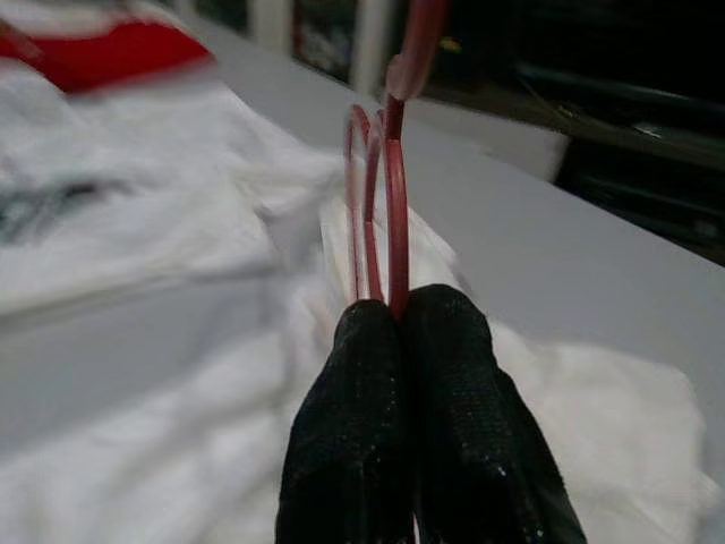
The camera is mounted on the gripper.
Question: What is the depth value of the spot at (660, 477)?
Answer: 0.254 m

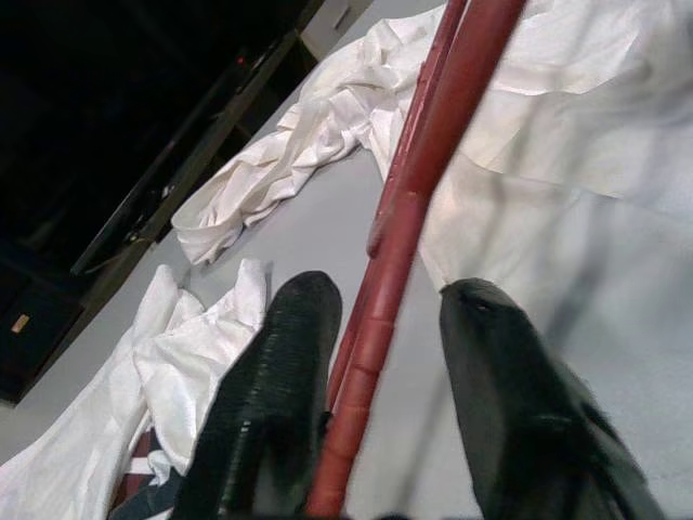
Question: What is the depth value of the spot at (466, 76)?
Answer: 0.064 m

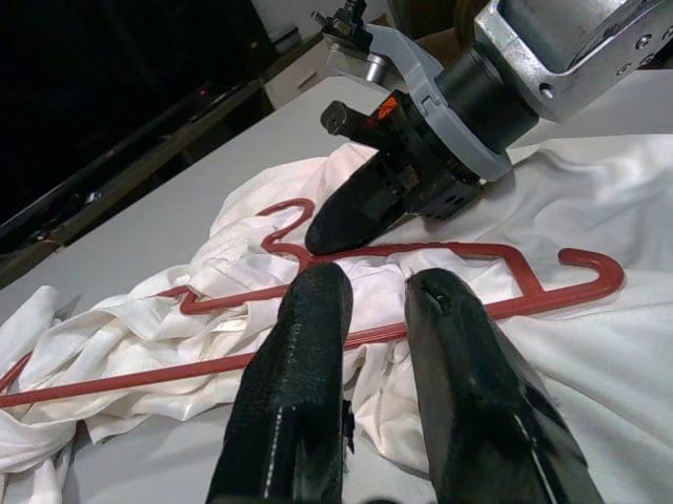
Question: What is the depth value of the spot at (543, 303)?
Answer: 0.170 m

